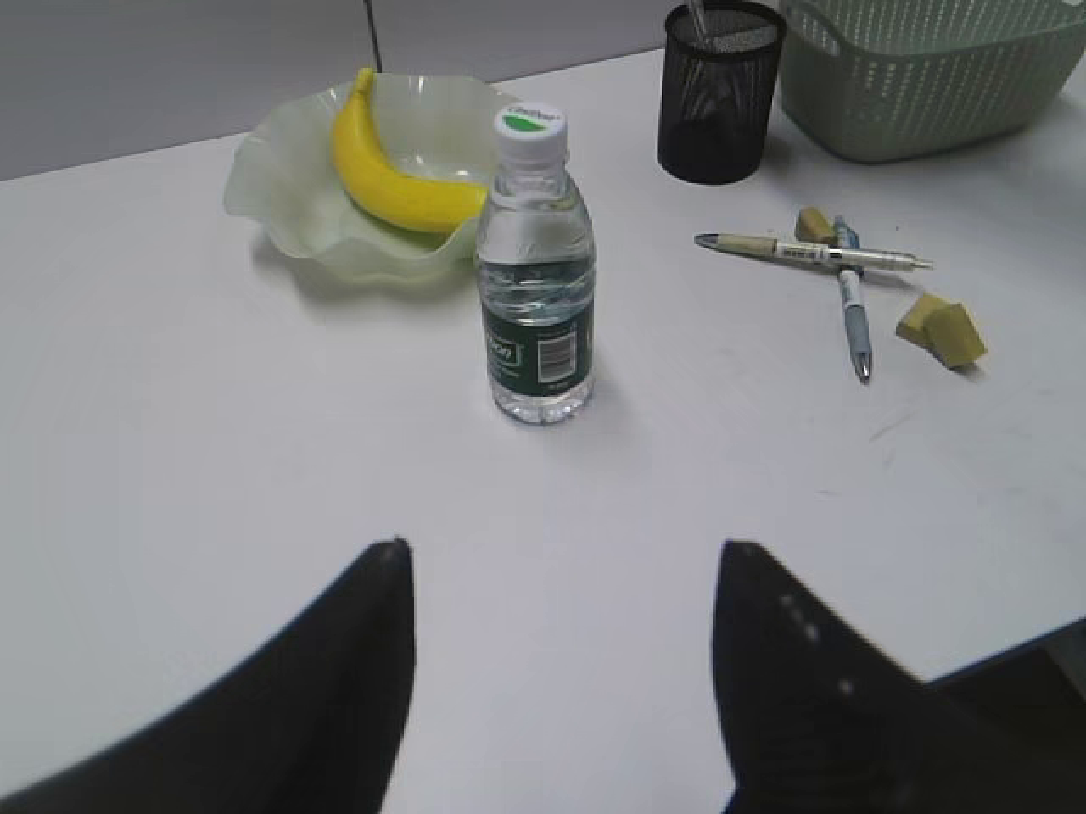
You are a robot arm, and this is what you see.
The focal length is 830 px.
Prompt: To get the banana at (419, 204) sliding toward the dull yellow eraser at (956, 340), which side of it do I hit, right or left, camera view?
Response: left

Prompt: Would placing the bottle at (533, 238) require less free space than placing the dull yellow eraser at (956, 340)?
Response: no

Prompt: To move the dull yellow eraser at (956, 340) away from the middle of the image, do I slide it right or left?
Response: right

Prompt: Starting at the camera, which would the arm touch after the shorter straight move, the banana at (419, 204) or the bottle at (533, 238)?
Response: the bottle

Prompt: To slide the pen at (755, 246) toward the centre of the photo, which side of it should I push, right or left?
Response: right

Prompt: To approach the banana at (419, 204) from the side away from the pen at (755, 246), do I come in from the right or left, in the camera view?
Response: left

